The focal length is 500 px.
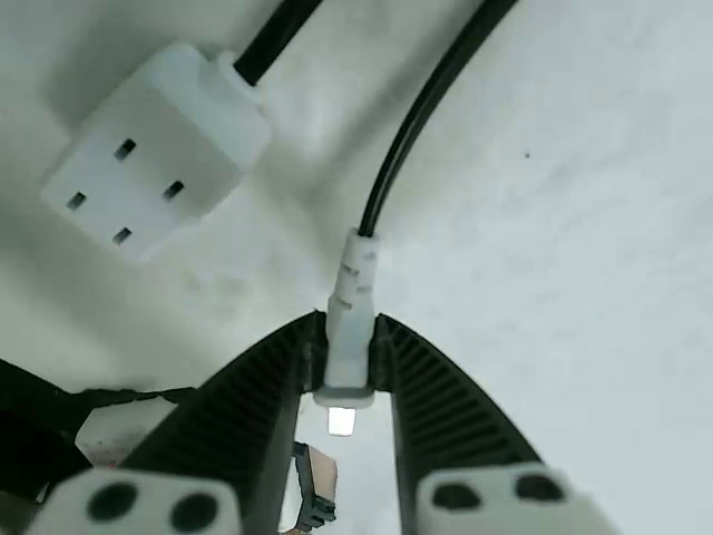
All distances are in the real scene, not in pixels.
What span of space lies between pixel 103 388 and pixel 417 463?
0.172 metres

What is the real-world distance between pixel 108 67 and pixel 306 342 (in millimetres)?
76

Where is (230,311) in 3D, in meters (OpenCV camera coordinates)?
(-0.043, 0.014, 0.160)

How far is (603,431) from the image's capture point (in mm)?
163

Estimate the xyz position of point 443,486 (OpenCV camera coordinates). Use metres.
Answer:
(0.012, 0.033, 0.077)

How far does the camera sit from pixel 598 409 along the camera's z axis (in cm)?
15.7

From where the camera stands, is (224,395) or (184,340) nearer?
(224,395)

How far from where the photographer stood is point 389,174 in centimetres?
10.7

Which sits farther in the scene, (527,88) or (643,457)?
(643,457)

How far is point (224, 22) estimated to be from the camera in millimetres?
101

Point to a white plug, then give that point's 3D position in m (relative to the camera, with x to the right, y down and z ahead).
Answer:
(354, 280), at (-0.003, 0.003, 0.116)

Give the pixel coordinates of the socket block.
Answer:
(156, 145)

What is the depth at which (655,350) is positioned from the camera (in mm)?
136

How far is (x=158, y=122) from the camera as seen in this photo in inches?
3.91

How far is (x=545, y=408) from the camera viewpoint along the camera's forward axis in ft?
0.530

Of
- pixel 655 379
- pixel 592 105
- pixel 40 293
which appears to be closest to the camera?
pixel 592 105

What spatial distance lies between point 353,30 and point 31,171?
3.87 inches

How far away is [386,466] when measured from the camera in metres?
0.205

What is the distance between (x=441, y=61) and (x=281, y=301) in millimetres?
85
